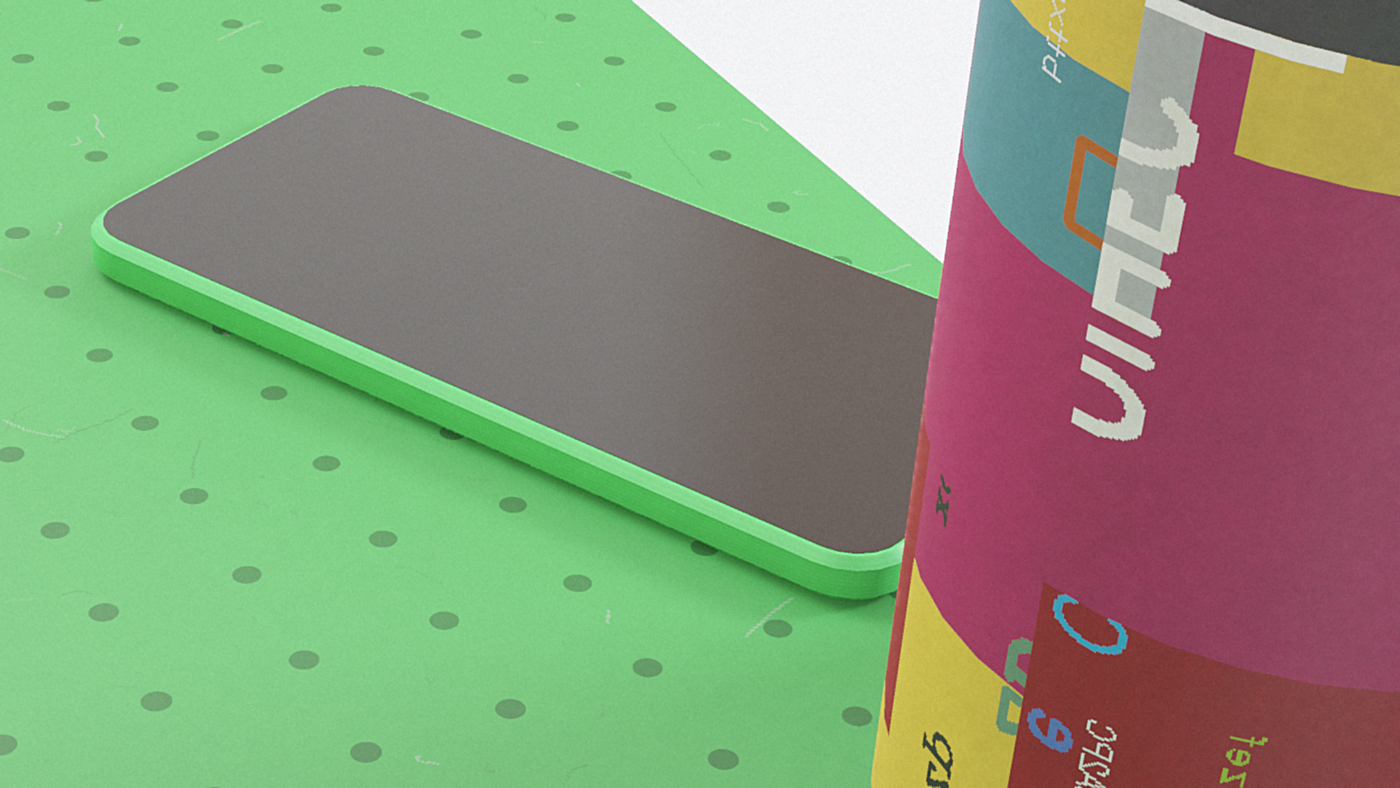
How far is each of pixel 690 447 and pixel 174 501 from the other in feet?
0.26

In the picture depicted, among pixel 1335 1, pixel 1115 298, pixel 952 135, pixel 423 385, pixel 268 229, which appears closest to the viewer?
pixel 1335 1

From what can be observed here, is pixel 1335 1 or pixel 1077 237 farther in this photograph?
pixel 1077 237

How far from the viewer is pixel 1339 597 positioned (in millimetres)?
229

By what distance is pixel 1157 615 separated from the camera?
23.7cm

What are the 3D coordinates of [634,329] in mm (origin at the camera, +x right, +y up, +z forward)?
(-11, 10, 433)

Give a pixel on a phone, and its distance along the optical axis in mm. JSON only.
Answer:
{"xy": [559, 323], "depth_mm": 433}

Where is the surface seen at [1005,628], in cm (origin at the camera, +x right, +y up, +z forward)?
(2.9, -2.2, 25.1)

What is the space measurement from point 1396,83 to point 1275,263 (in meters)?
0.02

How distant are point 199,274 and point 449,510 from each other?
0.07 metres

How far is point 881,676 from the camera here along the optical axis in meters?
0.38

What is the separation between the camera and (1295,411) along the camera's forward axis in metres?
0.22

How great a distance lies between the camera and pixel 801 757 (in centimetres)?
36.0

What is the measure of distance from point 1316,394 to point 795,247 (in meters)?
0.24

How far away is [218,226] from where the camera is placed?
45.1cm

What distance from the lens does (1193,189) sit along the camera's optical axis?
21.6 centimetres

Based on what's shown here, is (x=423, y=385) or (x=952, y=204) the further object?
(x=423, y=385)

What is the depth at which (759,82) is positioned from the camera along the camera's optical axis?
1.739 ft
